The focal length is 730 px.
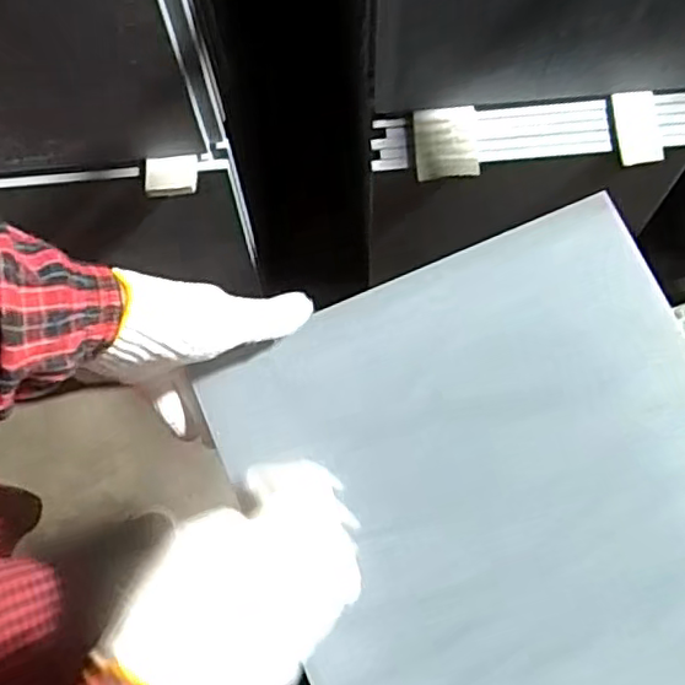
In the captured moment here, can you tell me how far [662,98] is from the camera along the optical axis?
68.0 cm

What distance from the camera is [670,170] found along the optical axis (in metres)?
0.683

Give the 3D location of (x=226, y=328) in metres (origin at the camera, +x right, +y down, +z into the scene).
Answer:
(-0.066, -0.008, 0.413)

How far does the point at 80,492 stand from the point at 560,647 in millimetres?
788

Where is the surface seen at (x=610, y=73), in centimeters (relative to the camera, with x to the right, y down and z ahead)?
(23.6, -23.7, 64.1)

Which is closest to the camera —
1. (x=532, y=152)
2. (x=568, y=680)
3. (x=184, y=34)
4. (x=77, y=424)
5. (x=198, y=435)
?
(x=568, y=680)

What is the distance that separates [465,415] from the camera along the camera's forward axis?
1.504 ft

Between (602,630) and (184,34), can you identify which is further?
(184,34)

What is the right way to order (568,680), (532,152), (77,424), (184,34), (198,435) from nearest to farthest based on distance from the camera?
(568,680), (198,435), (184,34), (532,152), (77,424)

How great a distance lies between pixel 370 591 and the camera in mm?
438

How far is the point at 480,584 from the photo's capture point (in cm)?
43.9

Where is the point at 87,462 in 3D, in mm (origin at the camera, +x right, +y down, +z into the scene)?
(-368, 173, 1052)

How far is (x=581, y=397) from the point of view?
1.503 ft

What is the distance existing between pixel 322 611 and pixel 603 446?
0.200 meters

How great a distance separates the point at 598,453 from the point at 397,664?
177 millimetres

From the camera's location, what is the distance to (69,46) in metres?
0.528

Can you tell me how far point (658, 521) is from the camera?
44.5 cm

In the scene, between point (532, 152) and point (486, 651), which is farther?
point (532, 152)

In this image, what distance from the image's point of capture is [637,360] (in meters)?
0.466

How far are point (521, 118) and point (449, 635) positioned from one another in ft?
1.520

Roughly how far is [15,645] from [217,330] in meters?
0.310

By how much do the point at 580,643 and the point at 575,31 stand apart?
0.461 metres

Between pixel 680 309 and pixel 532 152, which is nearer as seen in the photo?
pixel 680 309
